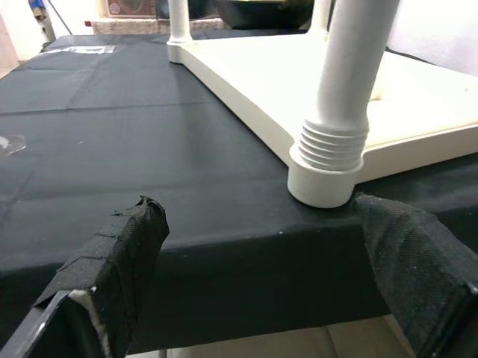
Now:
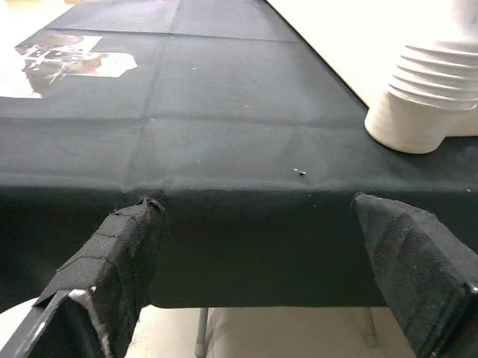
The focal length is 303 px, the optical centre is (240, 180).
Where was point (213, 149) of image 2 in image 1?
[77, 223]
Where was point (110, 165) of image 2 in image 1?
out of view
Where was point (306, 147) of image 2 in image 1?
[169, 207]
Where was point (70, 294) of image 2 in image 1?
on the gripper
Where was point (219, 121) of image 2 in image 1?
[92, 193]
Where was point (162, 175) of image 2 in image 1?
[15, 259]
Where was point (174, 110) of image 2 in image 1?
[49, 188]
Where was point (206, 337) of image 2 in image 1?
out of view
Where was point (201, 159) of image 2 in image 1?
[61, 236]
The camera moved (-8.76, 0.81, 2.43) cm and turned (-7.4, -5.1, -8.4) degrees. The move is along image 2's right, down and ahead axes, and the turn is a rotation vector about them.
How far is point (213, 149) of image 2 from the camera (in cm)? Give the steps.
In image 1: (77, 223)
Lens distortion: small
Without the rotation = (77, 223) rotated by (7.4, 5.1, 8.4) degrees = (109, 162)
Disparity in x = 109 - 213 = -104 px
Pixels from centre = 109 - 240 = -131 px
Depth = (focal length * move right - pixels from centre * move ahead) / disparity = (303 * (-8.76) - (-131) * 2.43) / (-104) = (-2654.28 - (-318.33)) / (-104) = -2335.95 / (-104) = 22.5 cm
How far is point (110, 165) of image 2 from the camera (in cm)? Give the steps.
In image 1: out of view, so can't triangulate
Depth by eye ≈ 20.2 cm
